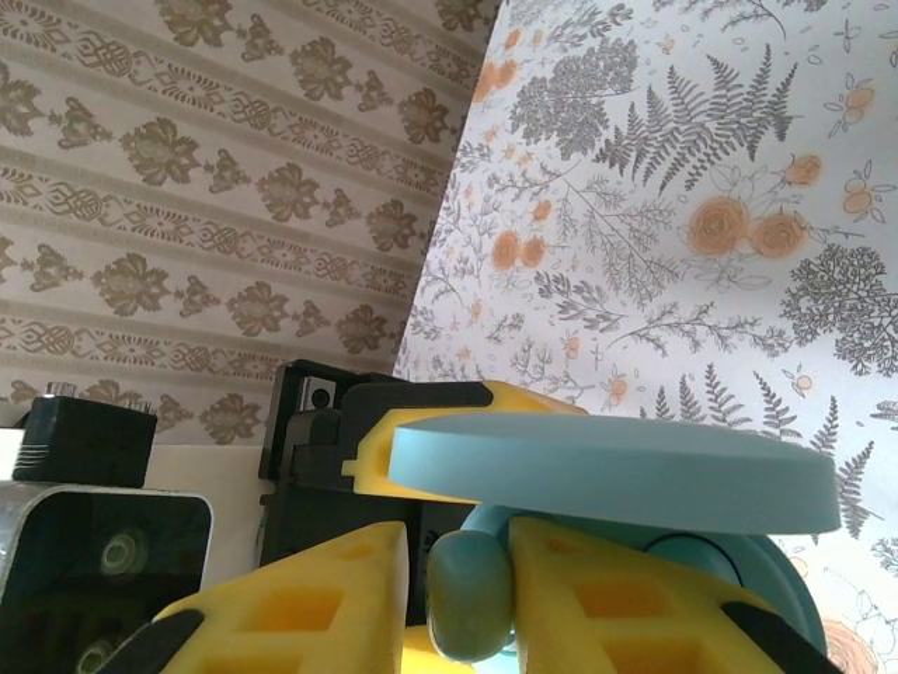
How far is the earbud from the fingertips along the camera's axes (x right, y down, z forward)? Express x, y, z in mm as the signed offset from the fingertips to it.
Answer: (1, 2, -15)
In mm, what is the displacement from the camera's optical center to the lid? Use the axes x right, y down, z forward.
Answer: (16, 15, 59)
